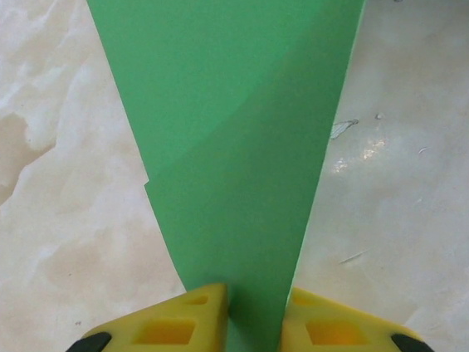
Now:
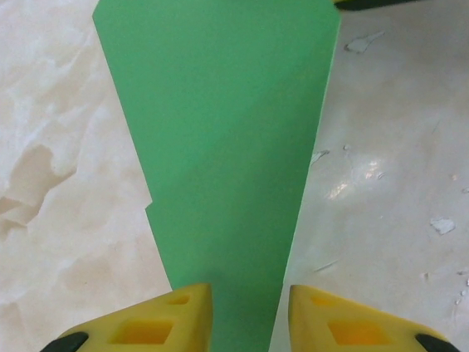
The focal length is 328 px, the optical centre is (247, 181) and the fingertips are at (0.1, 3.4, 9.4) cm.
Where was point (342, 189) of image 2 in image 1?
[373, 167]
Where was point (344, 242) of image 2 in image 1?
[376, 230]
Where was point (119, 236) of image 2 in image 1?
[108, 220]
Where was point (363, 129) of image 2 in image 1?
[401, 93]
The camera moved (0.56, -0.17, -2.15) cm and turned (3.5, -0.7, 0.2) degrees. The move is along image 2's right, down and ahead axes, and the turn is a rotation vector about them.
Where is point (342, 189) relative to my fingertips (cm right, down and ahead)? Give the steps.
In image 1: (373, 167)
Lens distortion: small
Corrected for the turn = (373, 167) rotated by (-3.5, 0.7, -0.2) degrees = (378, 187)
Disparity in x = 378 - 342 = 36 px
Pixels from centre = 378 - 247 = 131 px
Depth = (focal length × move right - pixels from centre × move ahead) / disparity = (328 × 0.56 - 131 × (-2.15)) / 36 = (183.68 - (-281.65)) / 36 = 465.33 / 36 = 12.9 cm
Right of the camera = (x - centre x) × depth / focal length = (342 - 247) × 12.9 / 328 = 3.7 cm
Down from the camera = (y - centre y) × depth / focal length = (189 - 181) × 12.9 / 328 = 0.3 cm
Offset = (right, down, depth) - fingertips = (3.7, 0.3, 12.9) - (0.1, 3.4, 9.4) = (3.6, -3.1, 3.5) cm
Between the fingers? no
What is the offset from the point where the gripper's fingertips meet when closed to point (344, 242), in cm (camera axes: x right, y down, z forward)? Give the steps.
In image 1: (376, 230)
Lens distortion: small
Corrected for the turn = (376, 230) rotated by (-3.5, 0.7, -0.2) degrees = (382, 251)
Disparity in x = 382 - 344 = 38 px
Pixels from centre = 382 - 247 = 135 px
Depth = (focal length × move right - pixels from centre × move ahead) / disparity = (328 × 0.56 - 135 × (-2.15)) / 38 = (183.68 - (-290.25)) / 38 = 473.93 / 38 = 12.5 cm
Right of the camera = (x - centre x) × depth / focal length = (344 - 247) × 12.5 / 328 = 3.7 cm
Down from the camera = (y - centre y) × depth / focal length = (242 - 181) × 12.5 / 328 = 2.3 cm
Offset = (right, down, depth) - fingertips = (3.7, 2.3, 12.5) - (0.1, 3.4, 9.4) = (3.6, -1.1, 3.1) cm
Between the fingers? no
